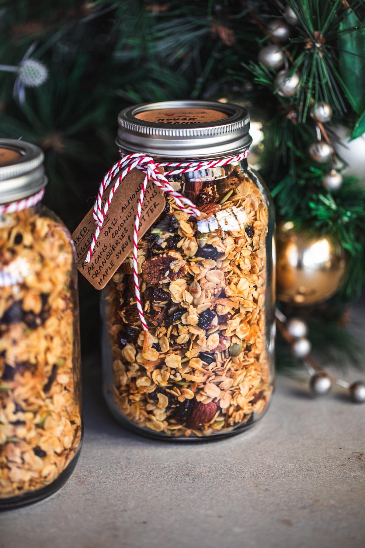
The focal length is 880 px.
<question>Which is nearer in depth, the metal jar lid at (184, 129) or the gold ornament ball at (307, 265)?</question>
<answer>The nearer one is the metal jar lid.</answer>
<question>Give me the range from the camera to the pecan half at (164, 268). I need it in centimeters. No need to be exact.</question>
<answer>48 centimeters from the camera.</answer>
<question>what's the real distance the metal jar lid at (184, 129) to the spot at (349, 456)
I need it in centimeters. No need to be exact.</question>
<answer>Roughly 21 centimeters in a straight line.</answer>
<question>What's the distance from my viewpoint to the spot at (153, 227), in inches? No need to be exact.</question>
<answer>I'd estimate 19 inches.</answer>
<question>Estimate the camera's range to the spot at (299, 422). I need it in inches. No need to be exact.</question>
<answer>It's 21 inches away.</answer>
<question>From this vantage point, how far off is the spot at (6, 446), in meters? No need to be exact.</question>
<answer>I'd say 0.45 meters.</answer>
